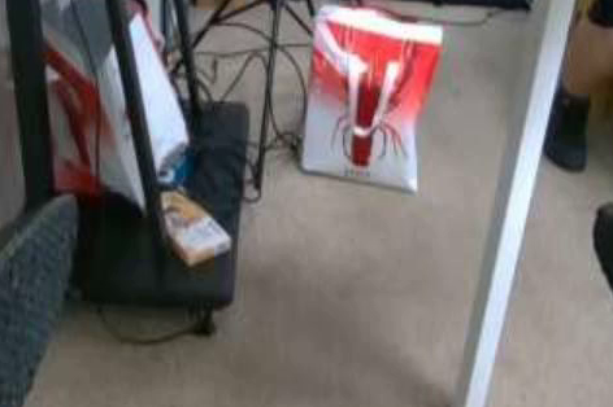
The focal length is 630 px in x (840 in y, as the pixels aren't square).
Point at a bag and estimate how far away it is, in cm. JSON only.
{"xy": [374, 61], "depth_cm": 148.8}
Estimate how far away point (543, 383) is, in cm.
108.5
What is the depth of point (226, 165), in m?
1.406
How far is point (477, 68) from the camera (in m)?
2.287
